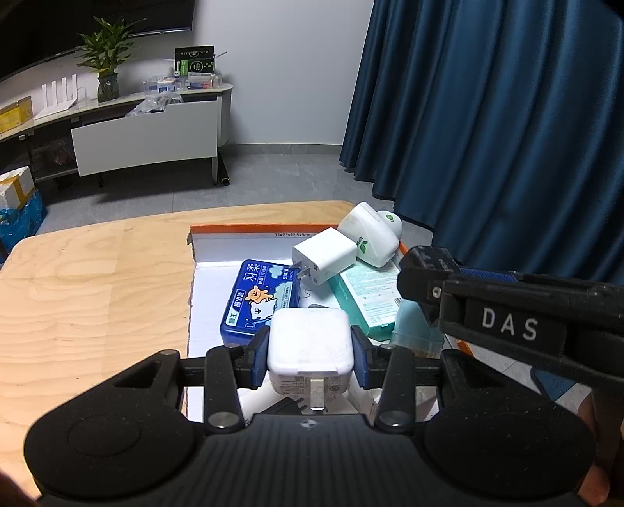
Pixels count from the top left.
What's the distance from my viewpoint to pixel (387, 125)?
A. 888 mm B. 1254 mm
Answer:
B
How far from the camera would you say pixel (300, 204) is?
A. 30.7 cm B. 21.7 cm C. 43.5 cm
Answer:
C
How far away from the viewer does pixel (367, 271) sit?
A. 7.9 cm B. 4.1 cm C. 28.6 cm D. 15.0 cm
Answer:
C
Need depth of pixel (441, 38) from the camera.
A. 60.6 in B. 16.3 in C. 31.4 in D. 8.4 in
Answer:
C
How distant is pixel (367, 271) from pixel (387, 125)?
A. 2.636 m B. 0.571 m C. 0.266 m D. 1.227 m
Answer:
D
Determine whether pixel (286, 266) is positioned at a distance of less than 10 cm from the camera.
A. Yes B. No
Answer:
B
